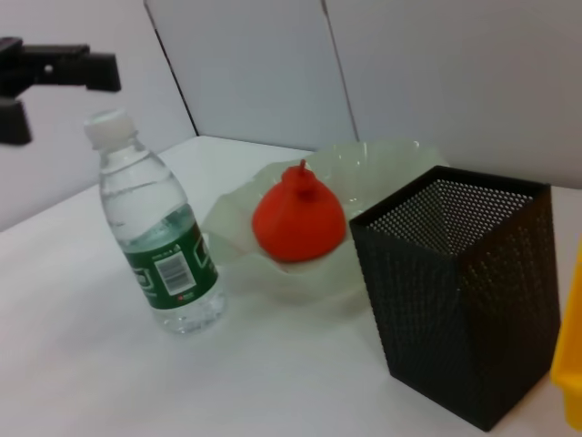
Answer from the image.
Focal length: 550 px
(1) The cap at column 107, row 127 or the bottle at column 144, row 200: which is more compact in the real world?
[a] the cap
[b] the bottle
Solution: [a] the cap
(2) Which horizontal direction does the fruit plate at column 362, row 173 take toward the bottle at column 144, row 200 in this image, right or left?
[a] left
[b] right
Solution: [a] left
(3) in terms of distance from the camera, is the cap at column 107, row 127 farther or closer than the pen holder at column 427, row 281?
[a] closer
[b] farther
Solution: [b] farther
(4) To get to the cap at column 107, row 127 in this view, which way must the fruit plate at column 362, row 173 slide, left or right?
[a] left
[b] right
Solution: [a] left
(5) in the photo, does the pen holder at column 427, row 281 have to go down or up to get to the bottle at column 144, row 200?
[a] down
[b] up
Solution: [b] up
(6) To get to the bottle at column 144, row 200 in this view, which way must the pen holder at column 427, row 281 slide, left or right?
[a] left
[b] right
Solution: [a] left
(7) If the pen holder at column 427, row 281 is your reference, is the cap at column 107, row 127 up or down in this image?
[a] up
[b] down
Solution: [a] up
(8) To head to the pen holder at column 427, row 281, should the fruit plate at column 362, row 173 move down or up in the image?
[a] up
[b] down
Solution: [b] down
